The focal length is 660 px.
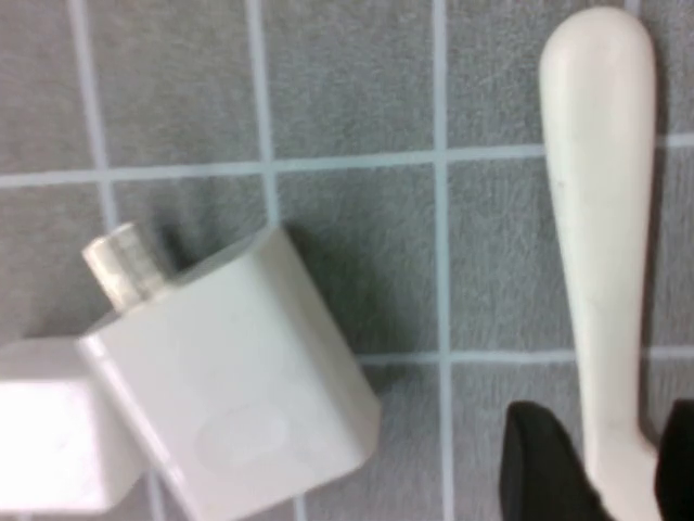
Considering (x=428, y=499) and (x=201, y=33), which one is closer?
(x=201, y=33)

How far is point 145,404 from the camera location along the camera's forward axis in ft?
0.460

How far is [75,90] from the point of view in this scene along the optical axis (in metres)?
0.155

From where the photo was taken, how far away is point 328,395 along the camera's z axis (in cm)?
13.8

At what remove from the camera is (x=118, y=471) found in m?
0.152

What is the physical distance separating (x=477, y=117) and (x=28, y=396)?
0.383ft

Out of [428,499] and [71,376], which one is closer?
[71,376]

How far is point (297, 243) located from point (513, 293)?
0.174 ft

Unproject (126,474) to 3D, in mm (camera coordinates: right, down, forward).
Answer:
(-51, 47, 154)

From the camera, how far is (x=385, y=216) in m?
0.156

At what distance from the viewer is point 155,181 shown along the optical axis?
15.9 centimetres

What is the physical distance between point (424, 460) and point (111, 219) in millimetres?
100

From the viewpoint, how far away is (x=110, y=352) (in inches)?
5.46

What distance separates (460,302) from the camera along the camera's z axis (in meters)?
0.159

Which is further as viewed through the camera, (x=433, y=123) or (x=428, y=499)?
(x=428, y=499)

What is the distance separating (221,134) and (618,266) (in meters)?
0.095

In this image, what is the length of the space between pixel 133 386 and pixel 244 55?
7.7 centimetres

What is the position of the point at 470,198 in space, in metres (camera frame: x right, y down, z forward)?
(0.029, -0.018, 0.152)

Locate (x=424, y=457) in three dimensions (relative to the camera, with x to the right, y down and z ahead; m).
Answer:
(0.021, 0.048, 0.172)

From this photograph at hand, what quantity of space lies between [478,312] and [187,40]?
9.3 centimetres

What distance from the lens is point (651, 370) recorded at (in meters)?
0.160
